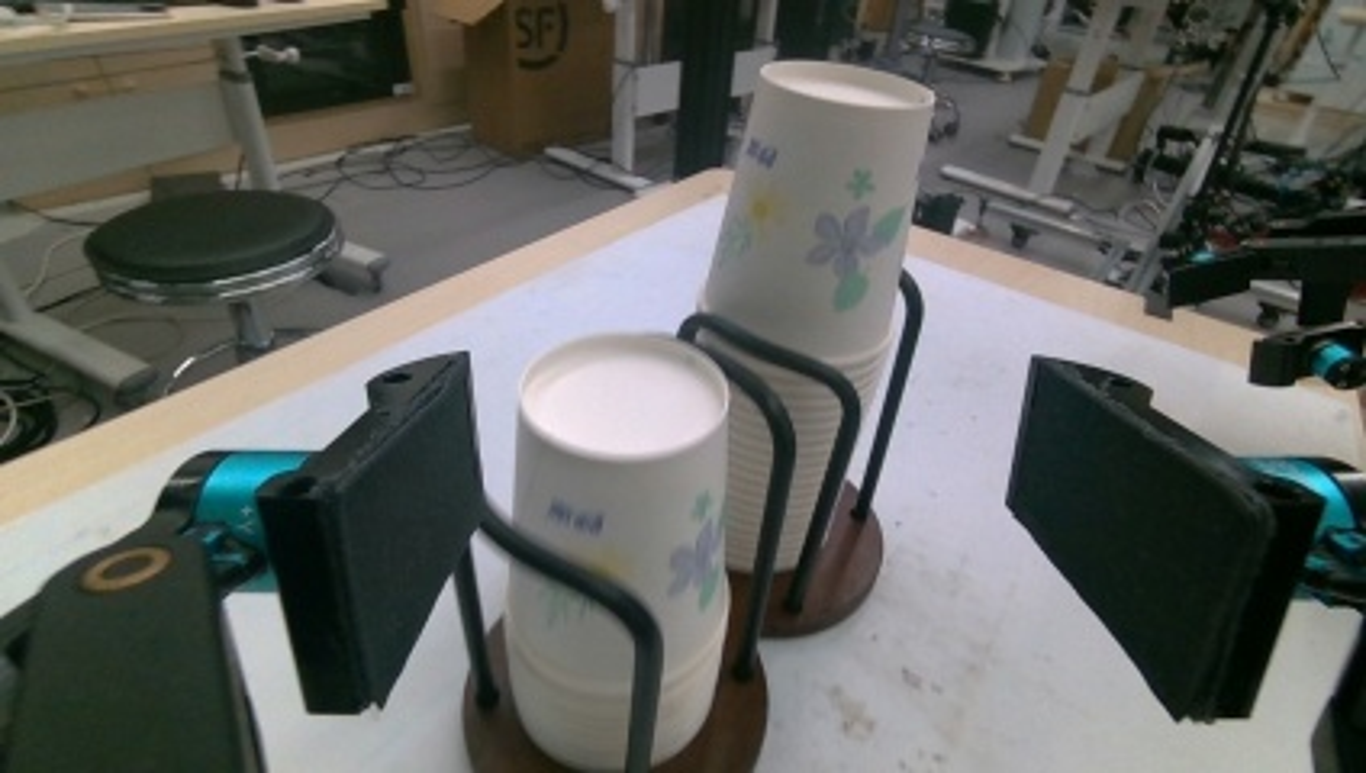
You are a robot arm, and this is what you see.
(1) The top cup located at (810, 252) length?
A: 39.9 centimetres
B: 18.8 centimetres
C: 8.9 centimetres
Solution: C: 8.9 centimetres
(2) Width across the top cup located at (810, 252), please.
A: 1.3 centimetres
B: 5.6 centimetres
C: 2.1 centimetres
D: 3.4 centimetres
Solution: B: 5.6 centimetres
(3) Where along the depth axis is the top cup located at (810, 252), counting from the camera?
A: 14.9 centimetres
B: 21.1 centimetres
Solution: B: 21.1 centimetres
